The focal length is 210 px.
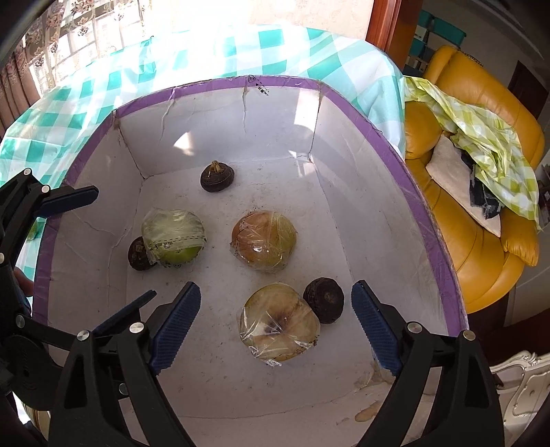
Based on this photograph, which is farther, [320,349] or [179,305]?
[320,349]

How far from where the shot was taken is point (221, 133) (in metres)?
0.233

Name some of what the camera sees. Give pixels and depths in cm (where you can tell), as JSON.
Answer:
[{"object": "wrapped orange-brown fruit", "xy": [263, 241], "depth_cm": 18.2}, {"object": "green checked cloth", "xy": [481, 165]}, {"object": "teal checked tablecloth", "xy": [206, 55], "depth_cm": 36.0}, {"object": "wrapped green fruit", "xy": [174, 237], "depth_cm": 16.5}]

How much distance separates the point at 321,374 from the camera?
0.500ft

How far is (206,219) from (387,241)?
180 millimetres

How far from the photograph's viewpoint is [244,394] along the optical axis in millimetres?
141

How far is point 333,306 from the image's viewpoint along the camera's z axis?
0.164 meters

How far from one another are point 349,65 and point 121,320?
0.339 metres

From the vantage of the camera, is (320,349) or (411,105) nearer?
(320,349)

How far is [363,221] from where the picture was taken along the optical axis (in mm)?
177

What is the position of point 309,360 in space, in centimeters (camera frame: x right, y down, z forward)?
(2.9, 11.6, 15.9)

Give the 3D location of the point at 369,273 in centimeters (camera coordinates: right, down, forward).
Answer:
(8.2, 3.9, 17.2)

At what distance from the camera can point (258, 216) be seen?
0.640 feet

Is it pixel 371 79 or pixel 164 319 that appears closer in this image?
pixel 164 319

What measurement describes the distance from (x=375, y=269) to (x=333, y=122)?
150 mm

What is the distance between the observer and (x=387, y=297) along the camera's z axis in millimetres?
143

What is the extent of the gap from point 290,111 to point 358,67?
110mm

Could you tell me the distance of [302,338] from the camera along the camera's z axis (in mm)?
143
